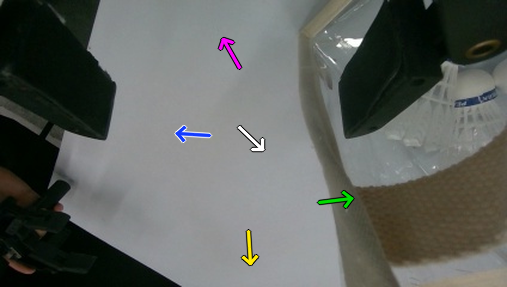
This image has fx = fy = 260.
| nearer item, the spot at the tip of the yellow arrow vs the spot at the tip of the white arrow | the spot at the tip of the white arrow |
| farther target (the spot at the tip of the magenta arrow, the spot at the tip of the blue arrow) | the spot at the tip of the blue arrow |
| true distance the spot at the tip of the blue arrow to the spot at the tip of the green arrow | 26.2 centimetres |
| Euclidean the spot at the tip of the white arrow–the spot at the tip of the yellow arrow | 24.4 centimetres |
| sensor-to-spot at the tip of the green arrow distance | 6.6 centimetres |
